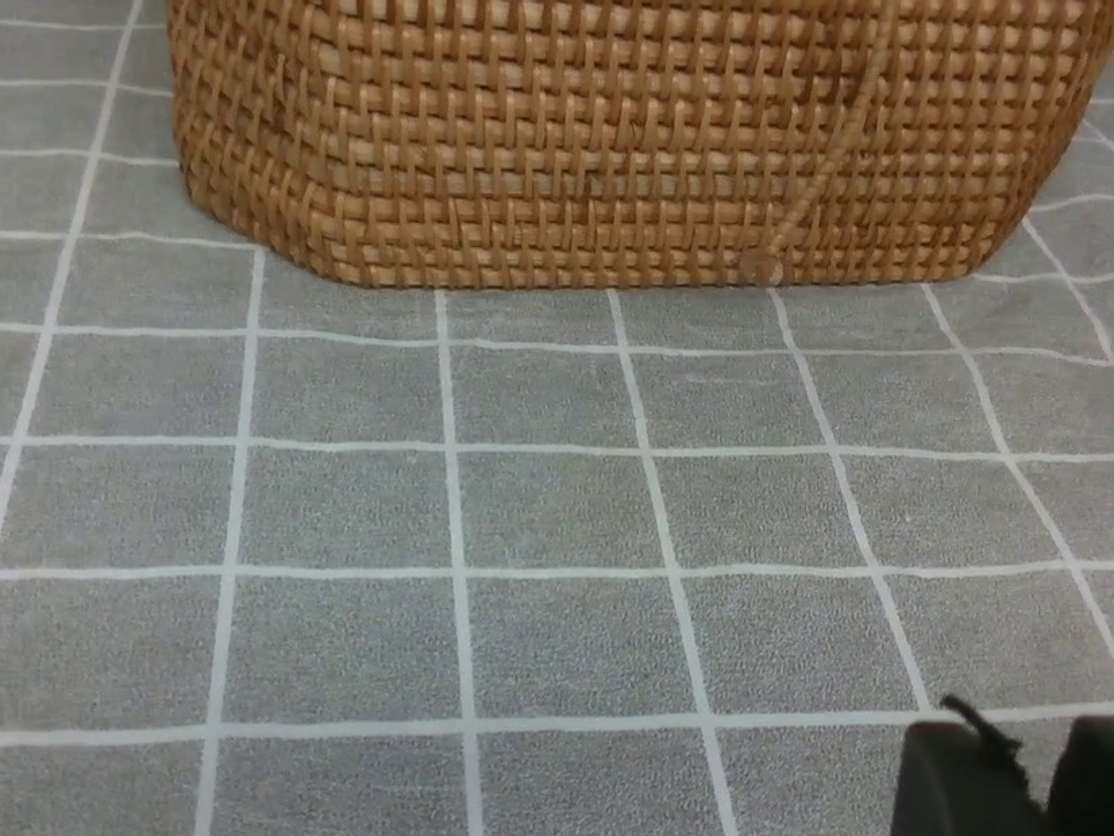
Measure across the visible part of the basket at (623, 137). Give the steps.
True size ~ 25.4 cm
Edge pixels: (176, 145), (1067, 145)
Size in the image = 1067 - 176 = 891 px
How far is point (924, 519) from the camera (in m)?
0.299
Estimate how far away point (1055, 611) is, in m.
0.283
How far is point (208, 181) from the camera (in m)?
0.337
